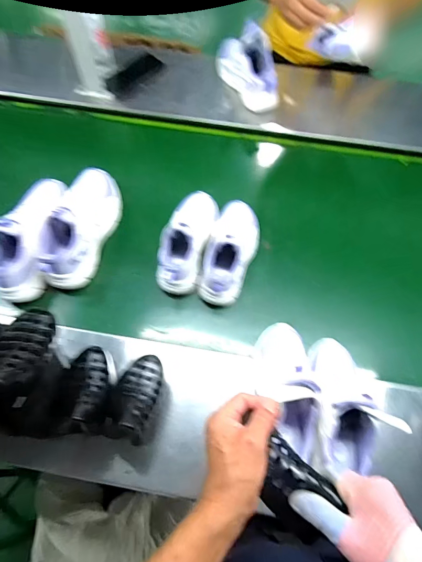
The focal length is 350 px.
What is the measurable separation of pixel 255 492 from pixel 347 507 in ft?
0.305

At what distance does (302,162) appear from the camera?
834 millimetres

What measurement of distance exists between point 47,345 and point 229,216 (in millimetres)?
435

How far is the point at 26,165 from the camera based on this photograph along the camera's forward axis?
0.834 m

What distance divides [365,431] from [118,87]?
3.186 feet

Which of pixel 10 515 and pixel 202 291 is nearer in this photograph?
pixel 202 291

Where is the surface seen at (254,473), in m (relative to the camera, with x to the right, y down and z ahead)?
(0.043, 0.191, 0.344)

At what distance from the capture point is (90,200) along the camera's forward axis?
0.728 meters

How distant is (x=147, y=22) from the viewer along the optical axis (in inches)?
85.08

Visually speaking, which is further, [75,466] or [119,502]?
[119,502]

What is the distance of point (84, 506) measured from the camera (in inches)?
38.12

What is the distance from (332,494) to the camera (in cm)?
35.5

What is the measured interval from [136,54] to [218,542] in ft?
3.507

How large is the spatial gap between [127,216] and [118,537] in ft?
2.883

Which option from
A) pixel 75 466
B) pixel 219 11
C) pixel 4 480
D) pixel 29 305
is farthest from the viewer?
pixel 219 11

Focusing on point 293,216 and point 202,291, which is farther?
point 293,216

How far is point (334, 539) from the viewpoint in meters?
0.325

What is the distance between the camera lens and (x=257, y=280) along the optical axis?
0.748m

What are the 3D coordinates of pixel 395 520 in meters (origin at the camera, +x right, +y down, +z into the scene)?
(0.170, 0.221, 0.319)

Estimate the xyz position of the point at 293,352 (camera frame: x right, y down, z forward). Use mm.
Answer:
(143, 124, 599)

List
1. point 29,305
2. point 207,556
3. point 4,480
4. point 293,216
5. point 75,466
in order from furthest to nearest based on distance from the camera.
point 4,480 > point 293,216 > point 29,305 > point 75,466 > point 207,556

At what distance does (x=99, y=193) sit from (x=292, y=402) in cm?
56.5

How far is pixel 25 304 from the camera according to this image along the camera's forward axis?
2.300 ft
